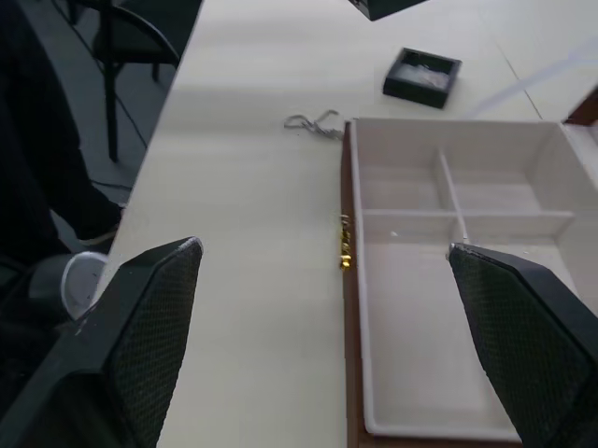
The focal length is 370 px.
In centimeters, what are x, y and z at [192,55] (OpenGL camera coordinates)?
(-13.2, 20.5, -45.0)

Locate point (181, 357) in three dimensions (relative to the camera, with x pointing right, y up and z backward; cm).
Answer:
(-2.7, -3.2, -8.5)

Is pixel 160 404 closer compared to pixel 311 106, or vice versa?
pixel 160 404

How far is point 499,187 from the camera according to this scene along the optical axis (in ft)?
1.024

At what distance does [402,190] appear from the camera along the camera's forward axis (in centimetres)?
30.9

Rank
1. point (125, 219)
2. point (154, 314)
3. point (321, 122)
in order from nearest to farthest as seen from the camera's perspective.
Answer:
point (154, 314) < point (125, 219) < point (321, 122)

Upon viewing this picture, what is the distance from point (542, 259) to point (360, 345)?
172 mm

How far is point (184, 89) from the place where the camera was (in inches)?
16.15

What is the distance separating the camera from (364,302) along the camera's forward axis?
0.202 meters

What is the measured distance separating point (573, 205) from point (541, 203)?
0.109 feet

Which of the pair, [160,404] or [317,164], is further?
[317,164]

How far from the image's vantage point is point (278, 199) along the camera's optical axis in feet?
1.020

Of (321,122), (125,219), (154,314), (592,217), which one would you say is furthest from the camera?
(321,122)

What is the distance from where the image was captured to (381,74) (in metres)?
0.422

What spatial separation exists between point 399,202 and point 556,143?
0.129 metres

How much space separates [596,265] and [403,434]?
0.590ft

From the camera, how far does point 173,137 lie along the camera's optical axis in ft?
1.187

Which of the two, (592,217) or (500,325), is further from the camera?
(592,217)

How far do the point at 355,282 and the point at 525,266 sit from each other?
14.1 cm

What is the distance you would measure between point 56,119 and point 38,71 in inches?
4.87

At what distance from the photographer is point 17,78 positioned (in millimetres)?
769

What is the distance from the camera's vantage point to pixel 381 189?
31.1cm

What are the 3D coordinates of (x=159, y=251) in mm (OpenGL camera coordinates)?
(-33, -7, -85)
